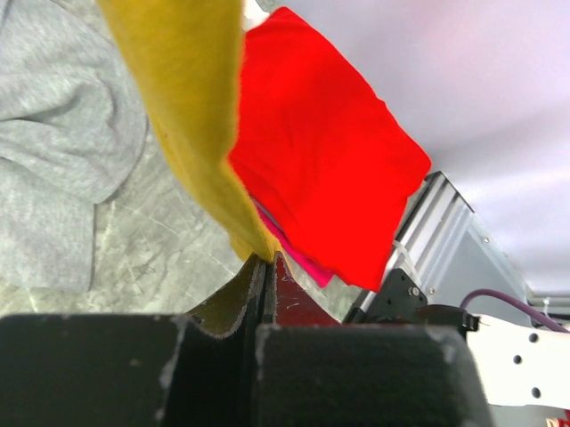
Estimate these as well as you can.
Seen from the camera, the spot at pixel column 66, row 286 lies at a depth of 11 in.
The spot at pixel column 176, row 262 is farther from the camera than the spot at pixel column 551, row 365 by 4 in.
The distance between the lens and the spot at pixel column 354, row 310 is 16 in.
